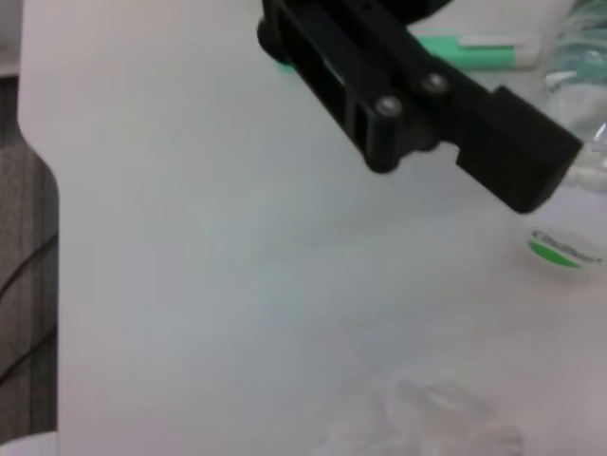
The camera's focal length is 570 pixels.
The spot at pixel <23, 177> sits 102.1 centimeters from the camera.
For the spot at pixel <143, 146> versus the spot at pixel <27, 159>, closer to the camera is the spot at pixel <143, 146>.
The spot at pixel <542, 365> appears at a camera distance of 21.6 centimeters.
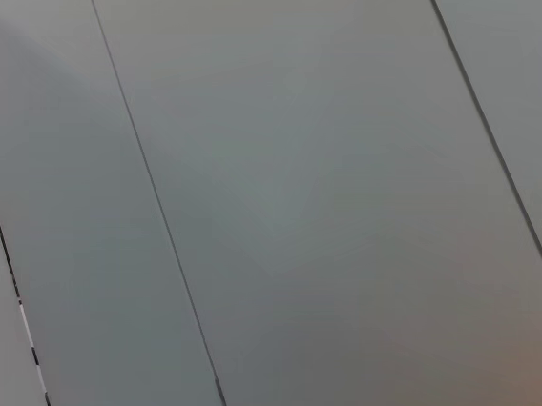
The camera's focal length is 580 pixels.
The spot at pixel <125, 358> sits 79.0 centimeters from the camera.
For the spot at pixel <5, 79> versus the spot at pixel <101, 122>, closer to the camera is the spot at pixel <101, 122>.
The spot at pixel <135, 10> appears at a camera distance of 74.1 centimeters.
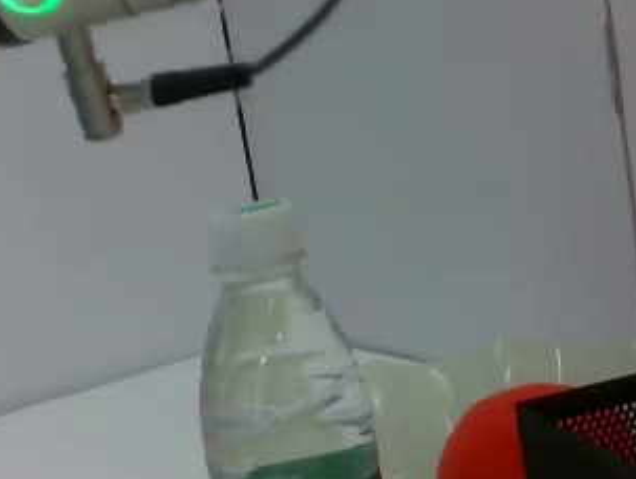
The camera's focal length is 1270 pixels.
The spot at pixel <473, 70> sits 74.7 centimeters from the camera.
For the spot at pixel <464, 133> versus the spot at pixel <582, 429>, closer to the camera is the spot at pixel <582, 429>.
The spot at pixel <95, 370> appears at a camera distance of 94.8 centimeters.
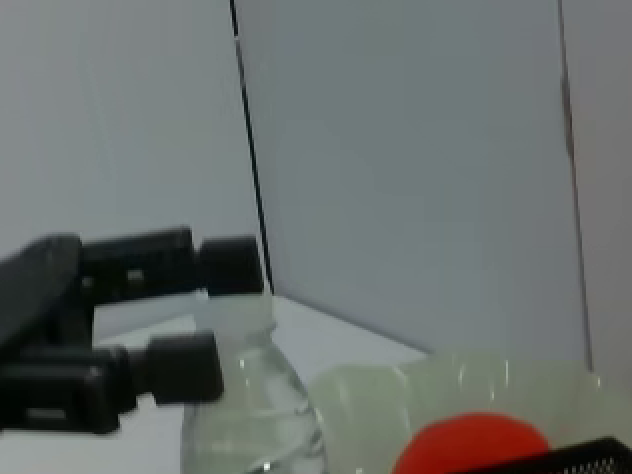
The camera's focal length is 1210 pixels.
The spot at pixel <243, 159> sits 104.4 centimeters from the camera.
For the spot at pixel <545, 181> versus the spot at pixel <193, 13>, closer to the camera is the spot at pixel <545, 181>.
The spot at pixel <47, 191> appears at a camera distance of 96.4 centimeters.
